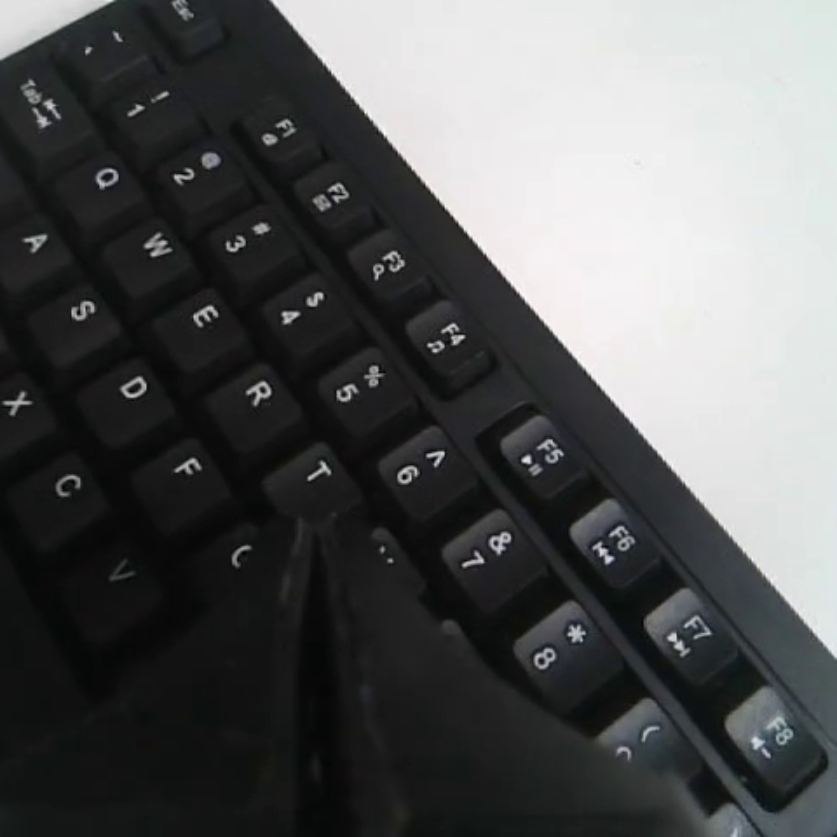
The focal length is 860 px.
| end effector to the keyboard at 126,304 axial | 0.06 meters |
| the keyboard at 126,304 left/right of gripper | left |
